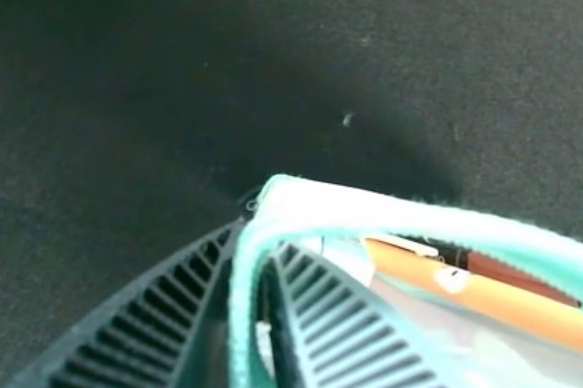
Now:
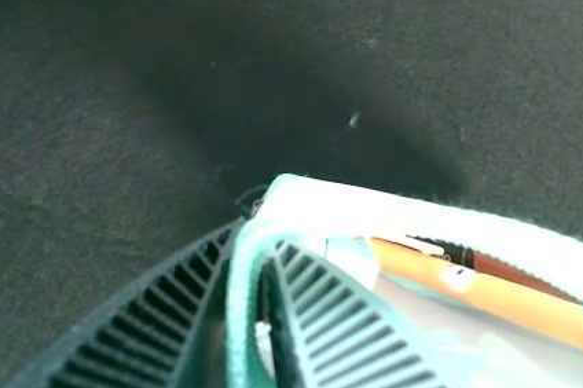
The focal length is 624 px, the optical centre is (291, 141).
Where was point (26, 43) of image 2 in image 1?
[17, 45]
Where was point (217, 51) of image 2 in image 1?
[210, 52]
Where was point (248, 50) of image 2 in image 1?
[240, 50]
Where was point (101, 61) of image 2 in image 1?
[92, 63]
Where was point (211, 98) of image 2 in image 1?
[203, 99]
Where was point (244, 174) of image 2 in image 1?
[237, 174]
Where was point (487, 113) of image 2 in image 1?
[481, 111]
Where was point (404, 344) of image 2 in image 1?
on the gripper
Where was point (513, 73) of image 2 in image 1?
[507, 71]
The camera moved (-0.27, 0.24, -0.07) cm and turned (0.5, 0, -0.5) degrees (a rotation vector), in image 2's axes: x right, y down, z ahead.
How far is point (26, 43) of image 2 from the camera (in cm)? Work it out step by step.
Match in image 1: (17, 45)
Lens distortion: small
Without the rotation = (17, 45) rotated by (-0.5, 0, 0.5) degrees = (18, 48)
Disparity in x = 18 - 26 = -8 px, too small to triangulate
Depth ≈ 24.0 cm
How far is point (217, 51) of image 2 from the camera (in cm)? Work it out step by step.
Match in image 1: (210, 52)
Lens distortion: small
Without the rotation = (210, 52) rotated by (-0.5, 0, 0.5) degrees = (211, 57)
Disparity in x = 211 - 217 = -6 px, too small to triangulate
Depth ≈ 25.3 cm
